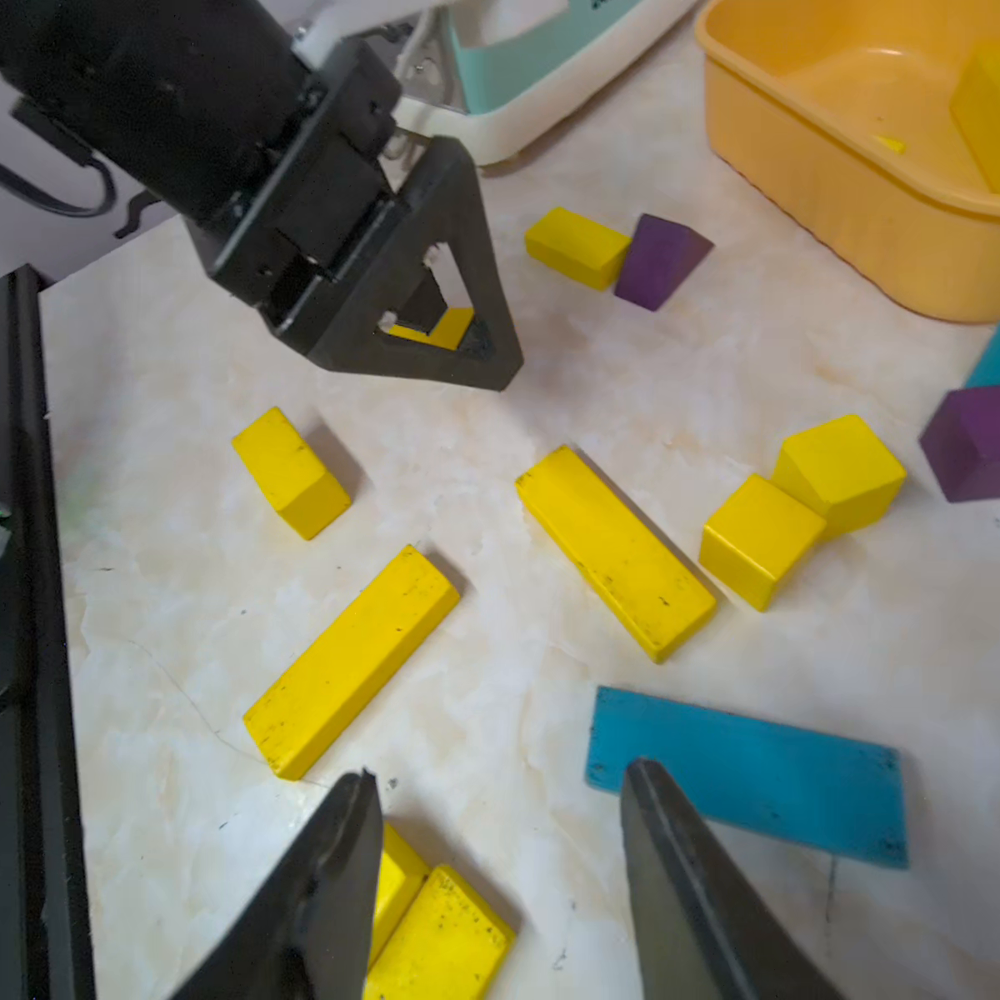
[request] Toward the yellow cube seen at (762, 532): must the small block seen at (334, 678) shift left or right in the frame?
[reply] Right.
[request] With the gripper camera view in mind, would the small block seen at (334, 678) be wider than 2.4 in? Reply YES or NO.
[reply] NO.
